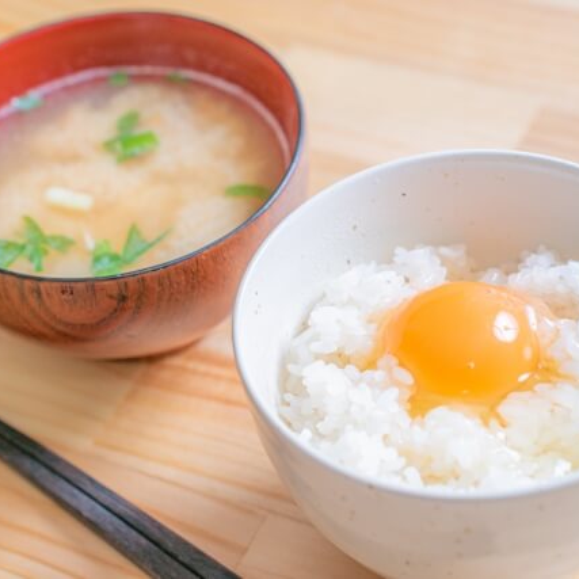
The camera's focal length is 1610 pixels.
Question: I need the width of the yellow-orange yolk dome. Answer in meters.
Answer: 0.04 m

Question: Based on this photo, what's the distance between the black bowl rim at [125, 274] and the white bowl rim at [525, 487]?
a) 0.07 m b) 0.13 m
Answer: b

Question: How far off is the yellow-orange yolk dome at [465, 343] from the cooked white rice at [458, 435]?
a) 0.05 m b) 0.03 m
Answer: b

